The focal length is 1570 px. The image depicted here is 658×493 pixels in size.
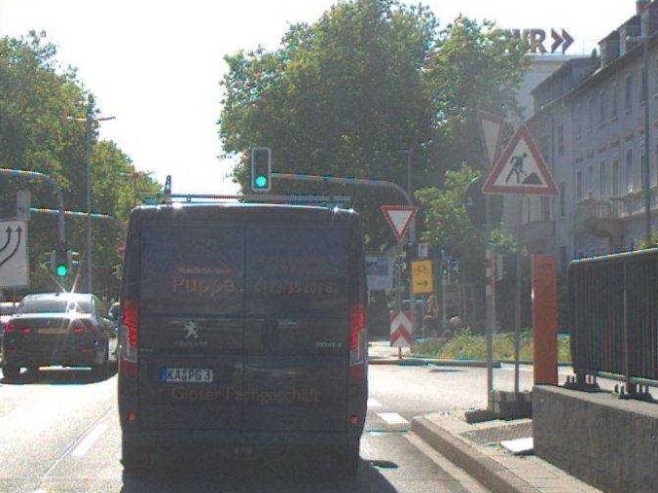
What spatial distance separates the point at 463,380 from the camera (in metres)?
26.1

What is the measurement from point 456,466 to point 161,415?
3026 mm

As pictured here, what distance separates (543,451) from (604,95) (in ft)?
204

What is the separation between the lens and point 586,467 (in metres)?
11.7

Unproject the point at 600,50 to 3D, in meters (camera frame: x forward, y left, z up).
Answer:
(79.29, -13.51, 9.33)

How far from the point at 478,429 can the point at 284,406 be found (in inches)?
150

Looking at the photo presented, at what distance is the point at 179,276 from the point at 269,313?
75cm

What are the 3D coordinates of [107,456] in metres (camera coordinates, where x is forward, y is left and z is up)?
(14.21, 2.02, -1.83)

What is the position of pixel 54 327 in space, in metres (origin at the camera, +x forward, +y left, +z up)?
(26.40, 4.63, -1.30)

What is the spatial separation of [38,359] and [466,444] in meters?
13.8

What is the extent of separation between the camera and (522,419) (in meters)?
15.8

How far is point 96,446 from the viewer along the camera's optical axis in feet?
49.7

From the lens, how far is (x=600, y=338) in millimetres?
12729

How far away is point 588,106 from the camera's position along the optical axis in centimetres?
7781

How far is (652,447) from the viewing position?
980 centimetres

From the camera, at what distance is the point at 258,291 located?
12.2m

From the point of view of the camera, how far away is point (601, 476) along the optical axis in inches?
440

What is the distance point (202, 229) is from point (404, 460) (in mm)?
3184
